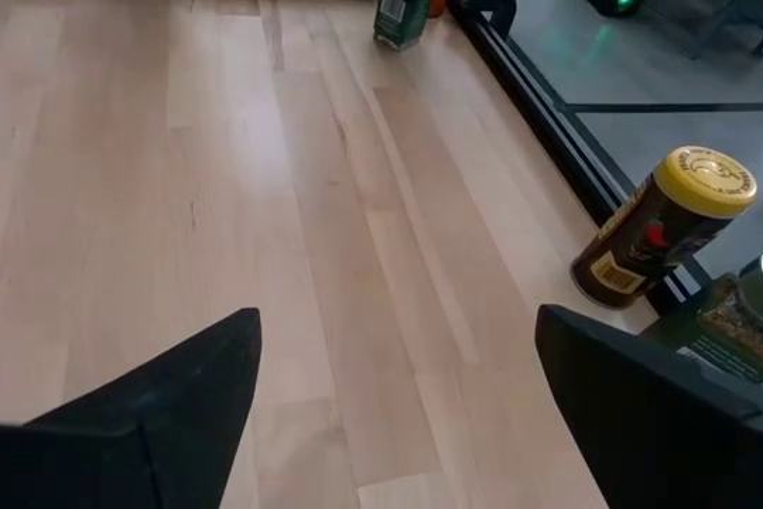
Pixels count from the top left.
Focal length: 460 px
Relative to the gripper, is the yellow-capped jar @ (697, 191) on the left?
no
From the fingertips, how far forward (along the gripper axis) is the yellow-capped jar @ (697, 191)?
150 millimeters
